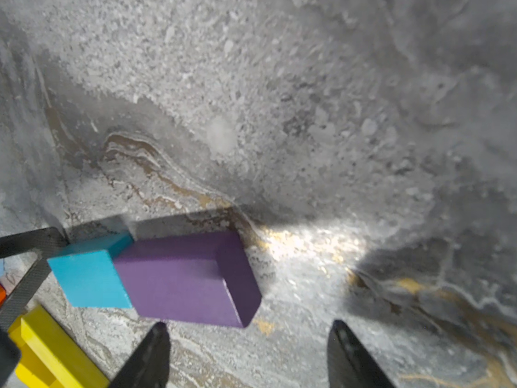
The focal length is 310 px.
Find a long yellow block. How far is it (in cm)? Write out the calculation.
Location: (64, 358)
Edges: (49, 369), (76, 345)
Apparent span = √((76 - 49)² + (369 - 345)²) = 36 px
Real span ≈ 2.5 cm
Distance from the camera = focal length × real span / apparent span = 310 × 2.5 / 36 = 21.5 cm
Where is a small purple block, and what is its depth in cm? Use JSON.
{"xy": [186, 278], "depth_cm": 11.4}
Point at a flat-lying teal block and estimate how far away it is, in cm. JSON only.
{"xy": [82, 266], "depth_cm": 15.2}
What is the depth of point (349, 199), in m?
0.091
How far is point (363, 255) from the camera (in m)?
0.095
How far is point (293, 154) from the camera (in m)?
0.095
